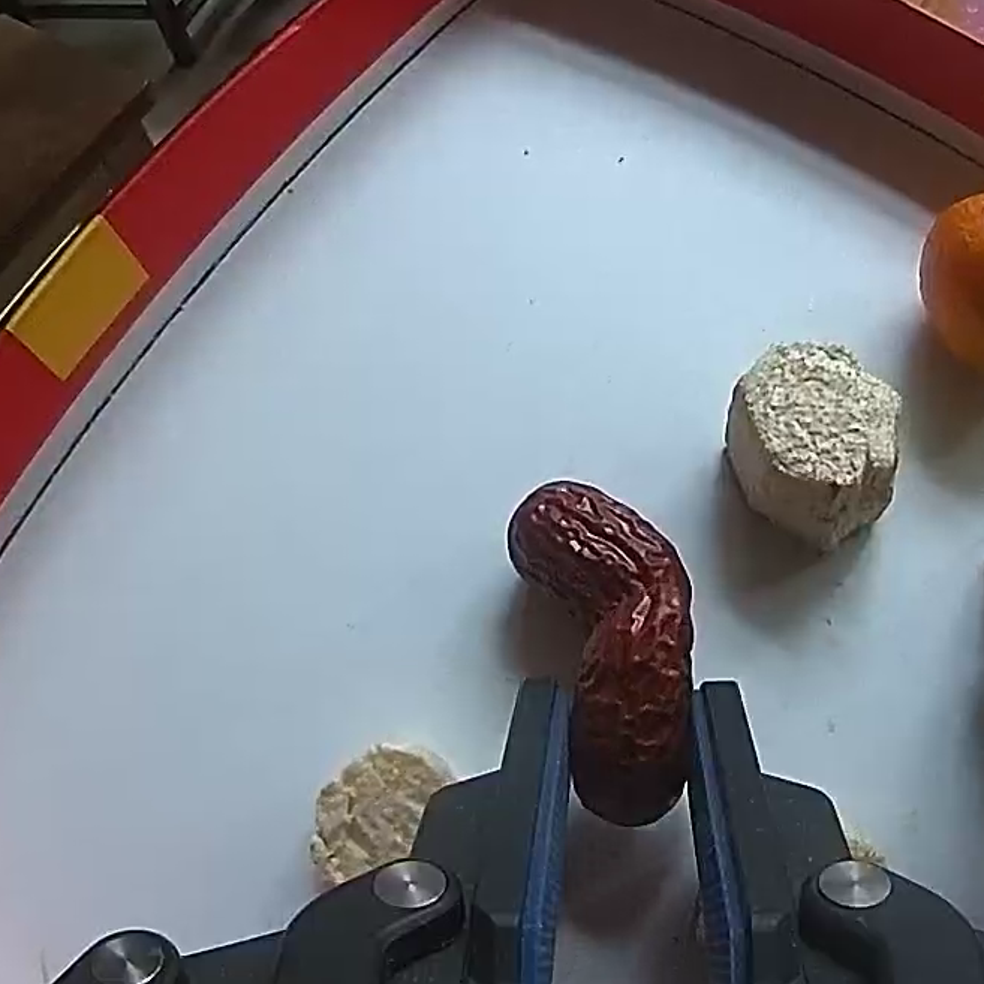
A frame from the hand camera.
Suppose a robot must pull the pale round slice at (x=812, y=424), not push it, so it ends up further off-centre in the image. Which side of the pale round slice at (x=812, y=424) should the gripper hold, right or left?
Options: right | left
Answer: right
If the wrinkled red date at (x=578, y=545) were exchanged with the pale round slice at (x=812, y=424), would the wrinkled red date at (x=578, y=545) have to travel leftward in the camera's view?
Options: no | yes
Answer: no
